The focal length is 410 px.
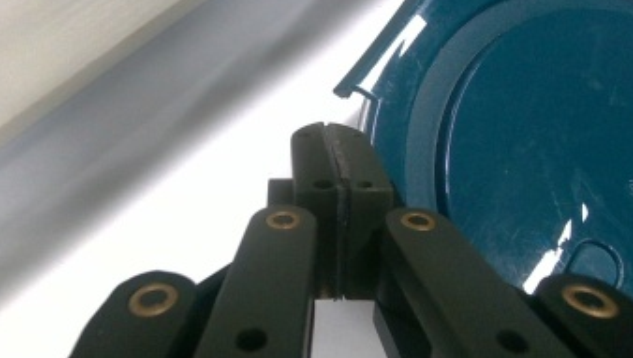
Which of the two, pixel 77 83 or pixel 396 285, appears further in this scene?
pixel 77 83

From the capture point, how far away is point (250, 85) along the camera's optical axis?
17.0 centimetres

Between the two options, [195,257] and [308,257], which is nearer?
[308,257]

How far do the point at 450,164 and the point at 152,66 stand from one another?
12.5 centimetres

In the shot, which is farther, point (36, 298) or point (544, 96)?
point (36, 298)

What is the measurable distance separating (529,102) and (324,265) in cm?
6.7

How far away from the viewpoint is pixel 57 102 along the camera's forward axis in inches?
5.60

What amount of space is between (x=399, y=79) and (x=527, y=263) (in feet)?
0.183

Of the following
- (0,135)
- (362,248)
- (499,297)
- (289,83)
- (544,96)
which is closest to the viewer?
(499,297)

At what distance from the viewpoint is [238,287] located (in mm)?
61

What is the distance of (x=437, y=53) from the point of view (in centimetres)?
10.3

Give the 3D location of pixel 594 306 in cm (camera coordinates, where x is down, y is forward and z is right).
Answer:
(1.9, 6.3, 4.2)

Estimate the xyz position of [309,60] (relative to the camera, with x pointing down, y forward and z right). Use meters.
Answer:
(-0.052, 0.178, -0.003)

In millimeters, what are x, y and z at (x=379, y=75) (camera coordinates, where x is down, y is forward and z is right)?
(-26, 103, 16)

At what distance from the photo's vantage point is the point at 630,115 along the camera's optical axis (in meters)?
0.108

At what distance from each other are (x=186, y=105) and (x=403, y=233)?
119 millimetres

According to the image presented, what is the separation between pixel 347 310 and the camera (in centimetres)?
16.2

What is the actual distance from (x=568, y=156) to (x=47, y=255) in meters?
0.170

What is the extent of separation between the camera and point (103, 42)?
0.146 m

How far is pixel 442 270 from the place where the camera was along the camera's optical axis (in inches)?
2.58

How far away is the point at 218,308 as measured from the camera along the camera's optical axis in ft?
0.187

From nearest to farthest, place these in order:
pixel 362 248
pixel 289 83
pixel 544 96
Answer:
pixel 362 248 < pixel 544 96 < pixel 289 83

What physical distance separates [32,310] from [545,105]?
0.176m
